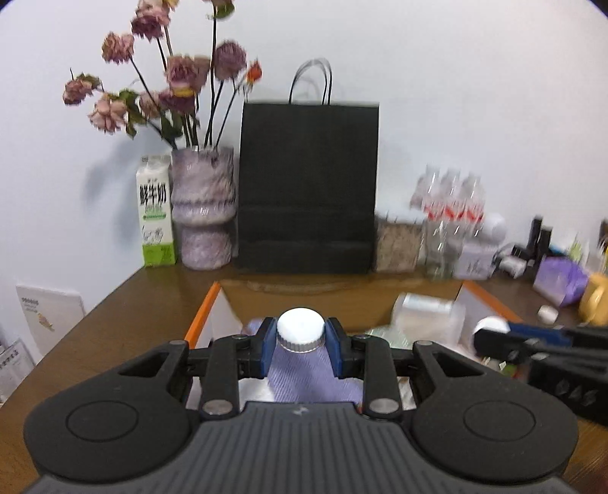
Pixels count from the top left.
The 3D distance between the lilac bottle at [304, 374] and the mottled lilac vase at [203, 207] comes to 0.393 meters.
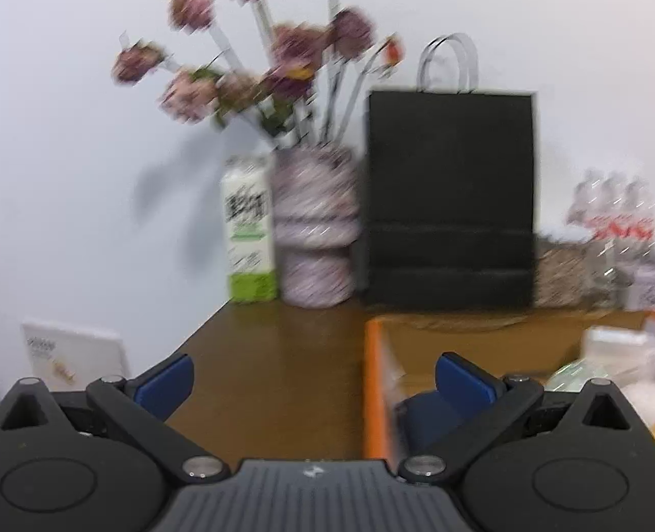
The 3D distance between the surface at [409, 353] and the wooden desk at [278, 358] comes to 0.156 meters.
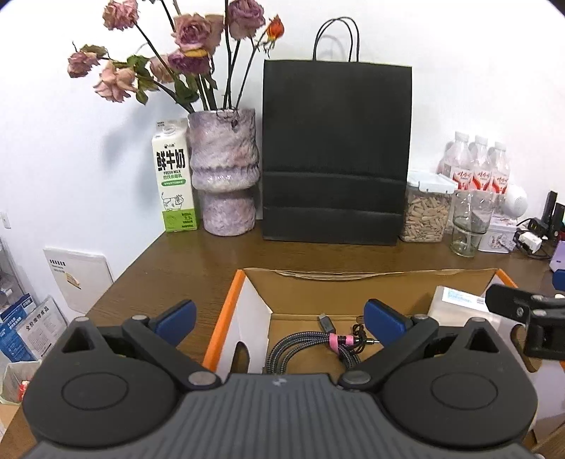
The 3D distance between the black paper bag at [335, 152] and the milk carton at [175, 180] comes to 0.315 meters.
